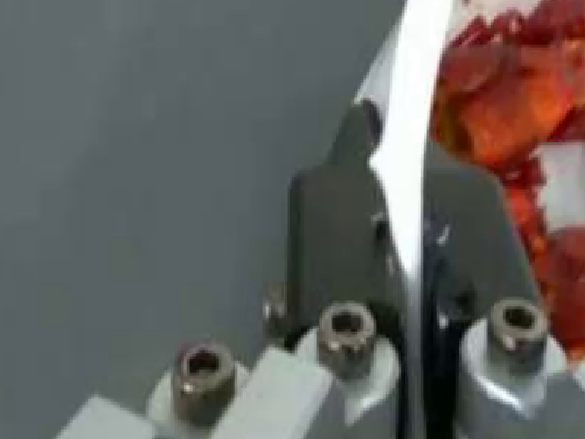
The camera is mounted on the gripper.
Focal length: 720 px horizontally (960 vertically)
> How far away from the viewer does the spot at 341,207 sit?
11.9 cm
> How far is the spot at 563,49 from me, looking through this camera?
20.2 cm
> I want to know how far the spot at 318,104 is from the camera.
24.4 cm
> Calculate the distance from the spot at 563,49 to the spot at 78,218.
14.9 cm
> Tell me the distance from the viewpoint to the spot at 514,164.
19.9 cm
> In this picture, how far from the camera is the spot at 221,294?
22.2 cm
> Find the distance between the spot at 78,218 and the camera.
21.5 cm
